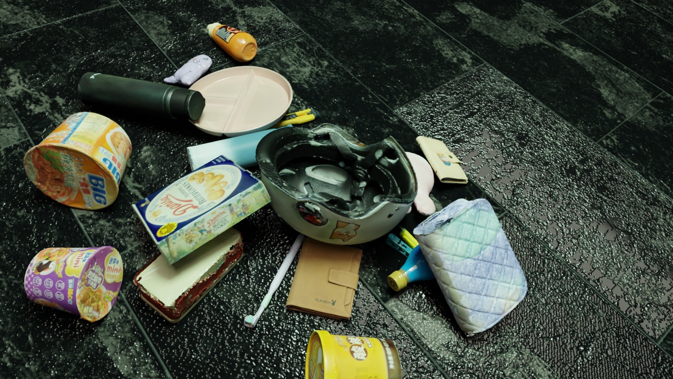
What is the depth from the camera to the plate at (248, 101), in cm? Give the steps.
Edge pixels: (192, 122), (289, 106)
Real size across the line of sight: about 20.7 cm
Size in the image = sqrt((289 - 192)^2 + (122 - 106)^2) = 98 px
Focal length: about 480 px
Distance = focal length * real size / size in the image = 480 * 20.7 / 98 = 101.4 cm
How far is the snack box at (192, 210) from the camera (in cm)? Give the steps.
Edge pixels: (150, 235), (250, 172)
Real size across the line of sight: about 19.4 cm
Size in the image = sqrt((250 - 150)^2 + (235 - 172)^2) = 118 px
Distance = focal length * real size / size in the image = 480 * 19.4 / 118 = 78.9 cm
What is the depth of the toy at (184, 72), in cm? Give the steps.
Edge pixels: (170, 83), (207, 56)
Real size across the line of sight: about 10.3 cm
Size in the image = sqrt((207 - 170)^2 + (83 - 56)^2) = 46 px
Distance = focal length * real size / size in the image = 480 * 10.3 / 46 = 107.5 cm
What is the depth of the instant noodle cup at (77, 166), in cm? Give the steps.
Edge pixels: (23, 157), (129, 157)
Real size across the line of sight: about 18.3 cm
Size in the image = 129 - 23 = 106 px
Distance = focal length * real size / size in the image = 480 * 18.3 / 106 = 82.9 cm
